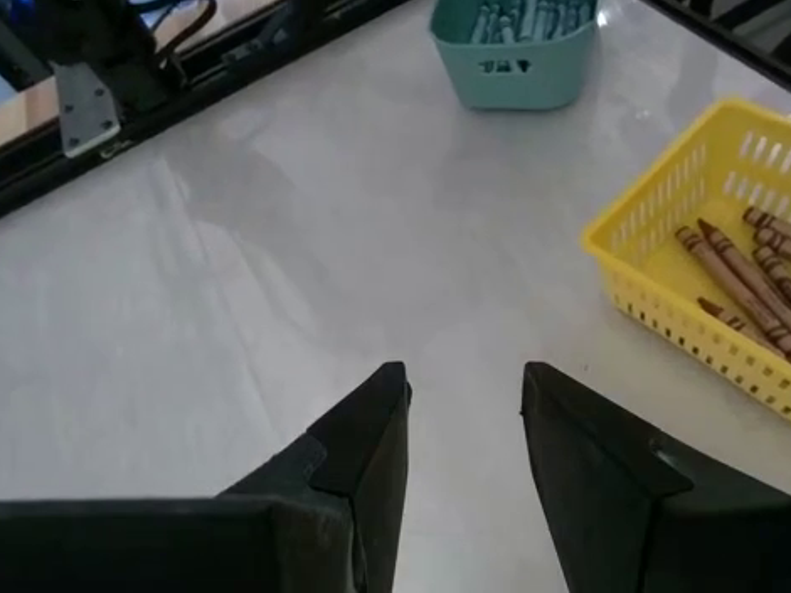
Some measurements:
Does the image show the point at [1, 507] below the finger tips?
Yes.
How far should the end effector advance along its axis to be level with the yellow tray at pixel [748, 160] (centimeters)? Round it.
Looks like 18 cm.
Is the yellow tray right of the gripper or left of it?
That's right.
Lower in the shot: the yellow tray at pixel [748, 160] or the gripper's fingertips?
The gripper's fingertips are lower in the shot.
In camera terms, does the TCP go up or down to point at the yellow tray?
Nudge it up.
